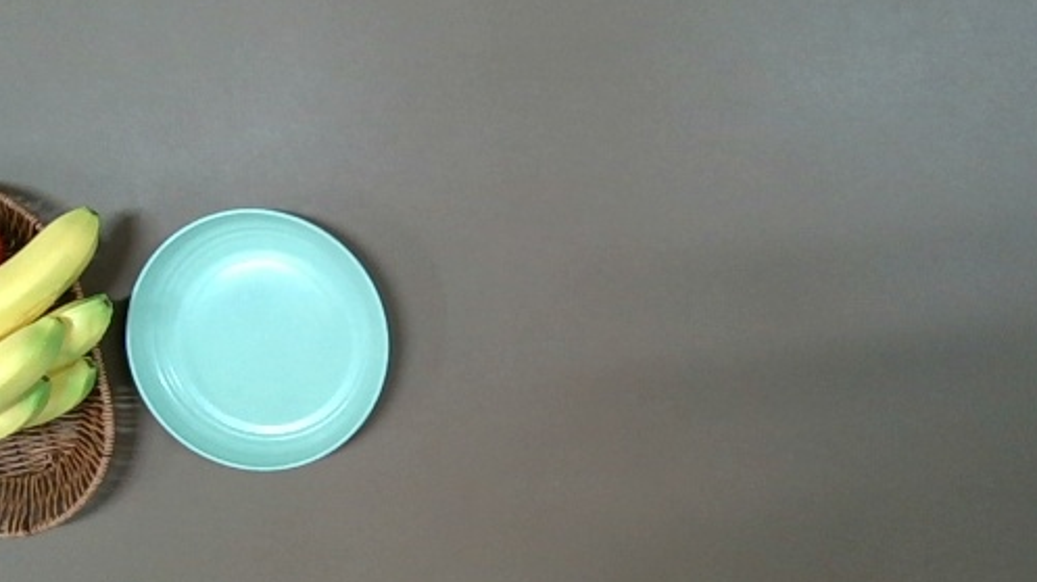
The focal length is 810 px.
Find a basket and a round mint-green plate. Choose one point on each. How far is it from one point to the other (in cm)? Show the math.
Basket: pixel (17, 487), depth ≈ 64.4 cm
Round mint-green plate: pixel (257, 334), depth ≈ 62.2 cm
Offset across the image ≈ 23.3 cm
Depth offset = 64.4 - 62.2 = 2.2 cm
Total distance = √(offset across the image² + depth offset²) = √(23.3² + 2.2²) = 23.4 cm
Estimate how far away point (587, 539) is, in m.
0.64
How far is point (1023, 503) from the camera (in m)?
0.62
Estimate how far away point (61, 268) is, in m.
0.56
